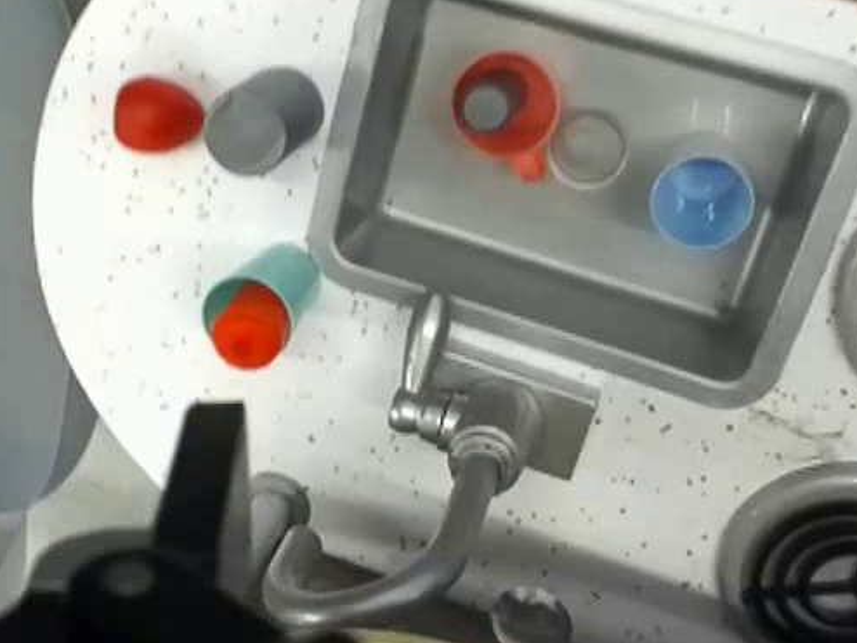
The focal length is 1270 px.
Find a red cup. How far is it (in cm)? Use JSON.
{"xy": [535, 92], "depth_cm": 63.8}
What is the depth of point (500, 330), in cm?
67.0
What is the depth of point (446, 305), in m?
0.64
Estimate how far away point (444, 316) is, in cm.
63.7
